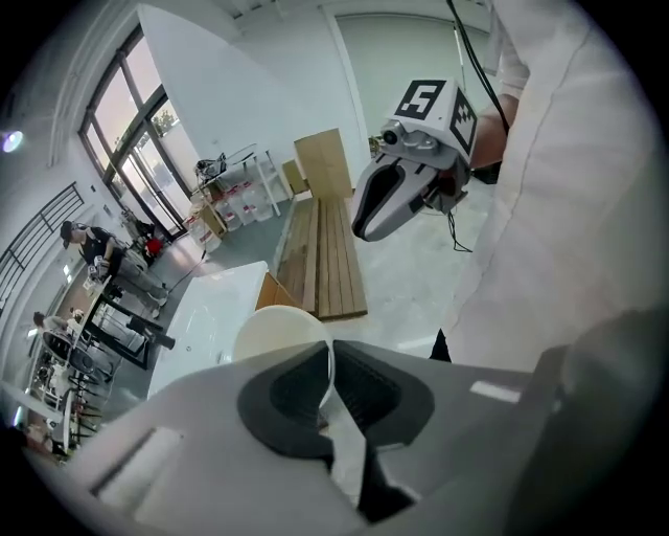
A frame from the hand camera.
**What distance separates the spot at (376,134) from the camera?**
172.9 cm.

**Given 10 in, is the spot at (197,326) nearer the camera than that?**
No.

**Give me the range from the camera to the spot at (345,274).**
124.1 cm.

